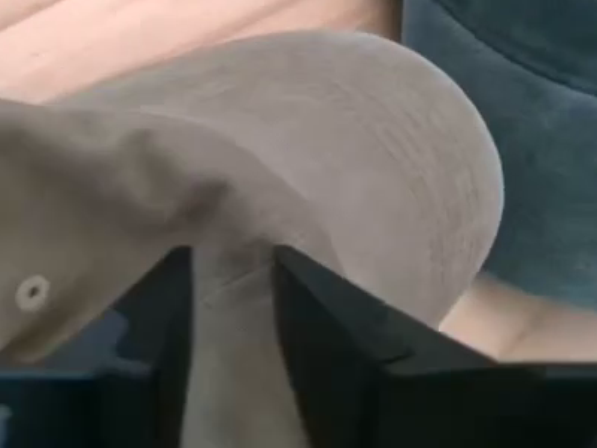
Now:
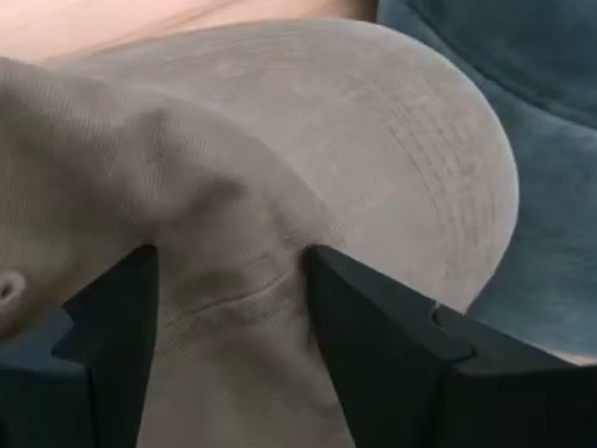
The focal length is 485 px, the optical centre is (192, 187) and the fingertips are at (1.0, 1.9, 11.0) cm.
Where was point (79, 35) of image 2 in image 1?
[145, 48]
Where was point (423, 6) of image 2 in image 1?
out of view
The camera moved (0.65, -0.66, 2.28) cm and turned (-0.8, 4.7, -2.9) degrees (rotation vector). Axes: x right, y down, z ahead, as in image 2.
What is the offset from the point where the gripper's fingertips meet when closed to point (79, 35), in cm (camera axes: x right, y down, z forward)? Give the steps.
Match in image 1: (145, 48)
Lens distortion: small
Without the rotation = (145, 48) rotated by (0.8, -4.7, 2.9) degrees = (112, 36)
Parallax in x = 112 - 79 = 33 px
Pixels from centre = 112 - 192 = -80 px
Depth = (focal length * move right - pixels from centre * move ahead) / parallax = (485 * 0.65 - (-80) * 2.28) / 33 = (315.25 - (-182.4)) / 33 = 497.65 / 33 = 15.1 cm
Right of the camera = (x - centre x) * depth / focal length = (79 - 192) * 15.1 / 485 = -3.5 cm
Down from the camera = (y - centre y) * depth / focal length = (35 - 187) * 15.1 / 485 = -4.7 cm
From the fingertips = (right, down, depth) - fingertips = (-3.5, -4.7, 15.1) - (1.0, 1.9, 11.0) = (-4.5, -6.6, 4.1) cm
Between the fingers? no
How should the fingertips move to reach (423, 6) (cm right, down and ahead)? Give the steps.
Match in image 1: out of view, so can't triangulate
Estimated depth ~ 17.1 cm
Right of the camera = (x - centre x) * depth / focal length = (423 - 192) * 17.1 / 485 = 8.1 cm
Down from the camera = (y - centre y) * depth / focal length = (6 - 187) * 17.1 / 485 = -6.4 cm
From the fingertips = (right, down, depth) - fingertips = (8.1, -6.4, 17.1) - (1.0, 1.9, 11.0) = (7.1, -8.3, 6.1) cm
Between the fingers? no
